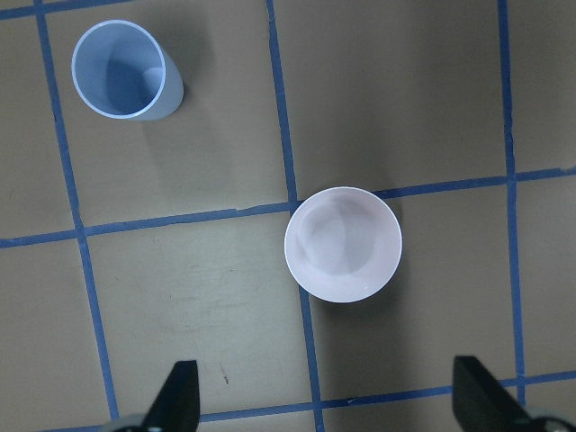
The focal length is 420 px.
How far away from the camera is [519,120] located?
45.0 cm

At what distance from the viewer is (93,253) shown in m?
0.470

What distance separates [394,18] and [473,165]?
178 mm

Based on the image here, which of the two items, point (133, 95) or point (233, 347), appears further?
point (233, 347)

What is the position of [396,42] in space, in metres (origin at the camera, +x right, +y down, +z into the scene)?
(0.112, -0.185, 0.440)

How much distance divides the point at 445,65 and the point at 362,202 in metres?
0.171

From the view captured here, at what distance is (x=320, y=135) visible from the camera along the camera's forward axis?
1.486 feet

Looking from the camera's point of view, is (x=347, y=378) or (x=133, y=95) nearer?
(x=133, y=95)

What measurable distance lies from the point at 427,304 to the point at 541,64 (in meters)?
0.287

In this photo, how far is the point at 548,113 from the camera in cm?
44.9

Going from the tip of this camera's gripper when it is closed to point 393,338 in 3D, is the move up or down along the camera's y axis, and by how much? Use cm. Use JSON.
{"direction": "down", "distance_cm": 8.3}

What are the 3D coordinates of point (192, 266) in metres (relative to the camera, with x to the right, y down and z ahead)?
(-0.111, 0.056, 0.472)

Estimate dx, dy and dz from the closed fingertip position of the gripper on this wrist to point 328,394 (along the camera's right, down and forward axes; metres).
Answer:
(0.032, 0.151, 0.332)

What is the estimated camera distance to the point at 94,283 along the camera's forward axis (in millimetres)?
475

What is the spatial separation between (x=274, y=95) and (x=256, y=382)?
0.327 m

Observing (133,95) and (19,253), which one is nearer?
(133,95)

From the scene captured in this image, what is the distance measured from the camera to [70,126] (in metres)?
0.453

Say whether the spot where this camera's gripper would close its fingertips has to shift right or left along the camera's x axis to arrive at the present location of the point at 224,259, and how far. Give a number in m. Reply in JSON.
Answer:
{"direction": "left", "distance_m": 0.087}

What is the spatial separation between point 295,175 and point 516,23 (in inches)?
11.04

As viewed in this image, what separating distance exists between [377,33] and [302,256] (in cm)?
25.0

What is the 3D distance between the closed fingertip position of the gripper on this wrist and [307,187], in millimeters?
314

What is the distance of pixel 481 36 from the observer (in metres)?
0.439

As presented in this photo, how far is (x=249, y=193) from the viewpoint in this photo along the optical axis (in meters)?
0.461

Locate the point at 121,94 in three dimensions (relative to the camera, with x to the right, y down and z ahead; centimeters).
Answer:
(-17.1, -12.5, 42.3)

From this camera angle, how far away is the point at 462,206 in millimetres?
463
